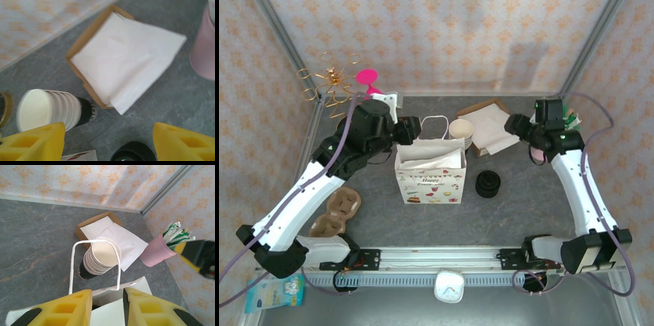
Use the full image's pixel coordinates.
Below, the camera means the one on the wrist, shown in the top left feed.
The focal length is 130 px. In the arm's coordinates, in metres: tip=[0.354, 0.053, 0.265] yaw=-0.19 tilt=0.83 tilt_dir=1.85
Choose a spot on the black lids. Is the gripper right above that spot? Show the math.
Black lids: at (132, 152)
Spot straight below the gripper: (156, 118)
Gap right in the picture: about -0.043 m
Gap up in the picture: about -0.063 m
Picture right, in the arm's axes = (cos(yaw), sin(yaw)) = (cos(-0.19), sin(-0.19)) = (0.982, -0.189)
Picture up, in the arm's axes = (-sin(yaw), cos(yaw)) = (0.189, 0.982)
Move = gap right * picture right + gap up * picture up = -0.043 * (0.982, -0.189) + (-0.063) * (0.189, 0.982) = (-0.054, -0.054) m
New position = tip + move = (0.354, 0.053) + (-0.054, -0.054) = (0.300, -0.001) m
Length of the move = sqrt((-0.054)^2 + (-0.054)^2) = 0.076 m
Lined up (within 0.02 m)? 0.076 >= 0.02, so no
